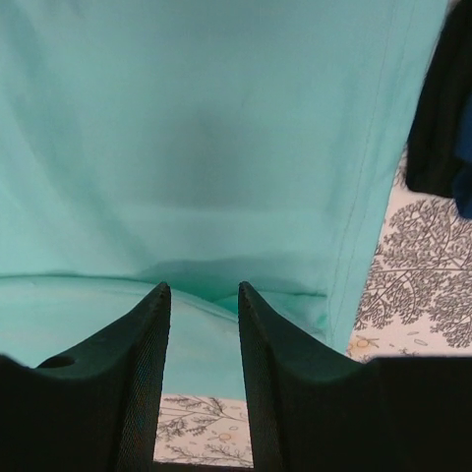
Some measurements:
Is the teal cloth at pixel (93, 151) beyond where the jaws end up after a 4.7 centimeters advance along their pointing direction? (Y/N) Y
Is the teal cloth sitting left or right of the fingertips? Left
